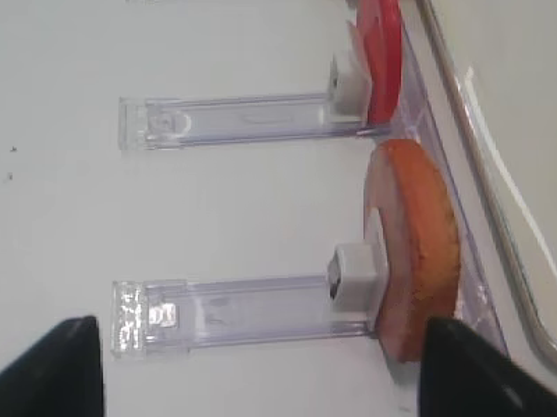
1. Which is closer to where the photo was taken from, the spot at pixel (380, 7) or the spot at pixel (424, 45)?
spot at pixel (380, 7)
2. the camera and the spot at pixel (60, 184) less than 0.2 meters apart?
no
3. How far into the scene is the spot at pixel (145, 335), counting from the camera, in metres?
0.336
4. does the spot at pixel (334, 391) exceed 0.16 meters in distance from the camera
yes
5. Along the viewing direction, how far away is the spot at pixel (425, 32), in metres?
0.435
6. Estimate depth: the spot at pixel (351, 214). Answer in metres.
0.373
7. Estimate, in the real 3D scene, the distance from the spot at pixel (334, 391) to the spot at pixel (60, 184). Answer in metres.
0.192
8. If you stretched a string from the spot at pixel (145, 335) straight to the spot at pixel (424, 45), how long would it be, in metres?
0.247
